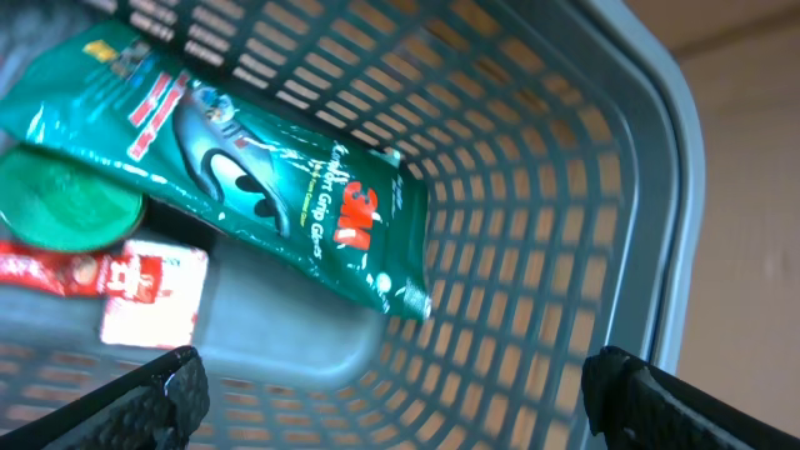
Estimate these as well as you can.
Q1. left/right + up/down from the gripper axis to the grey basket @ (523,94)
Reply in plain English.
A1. To aim the arm at the grey basket @ (523,94), jog it 3.0in to the right and 1.4in up.

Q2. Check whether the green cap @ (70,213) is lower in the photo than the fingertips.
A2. No.

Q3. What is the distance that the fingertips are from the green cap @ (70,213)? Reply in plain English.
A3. Distance from the fingertips to the green cap @ (70,213): 8.8in.

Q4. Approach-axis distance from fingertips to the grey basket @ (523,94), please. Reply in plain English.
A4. The forward distance from the fingertips along the gripper's pointing direction to the grey basket @ (523,94) is 7.5in.

